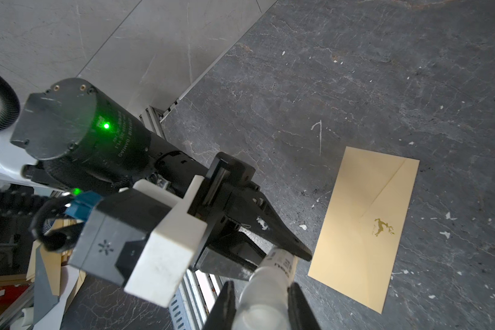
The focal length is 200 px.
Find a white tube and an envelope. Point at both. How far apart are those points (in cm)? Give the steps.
White tube: pixel (260, 327), depth ≈ 7.2 cm
Envelope: pixel (357, 245), depth ≈ 31.9 cm
Gap across the image ≈ 15.9 cm
Depth gap = 31.9 - 7.2 = 24.7 cm
Straight-line distance = √(gap across the image² + depth gap²) = √(15.9² + 24.7²) = 29.4 cm
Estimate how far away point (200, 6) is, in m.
0.538
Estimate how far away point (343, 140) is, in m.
0.373
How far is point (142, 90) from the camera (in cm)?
60.9
